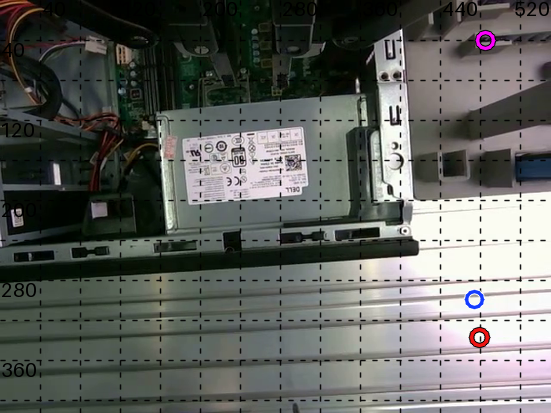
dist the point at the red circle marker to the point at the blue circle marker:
44 mm
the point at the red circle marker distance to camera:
373 mm
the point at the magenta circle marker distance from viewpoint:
335 mm
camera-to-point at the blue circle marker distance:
372 mm
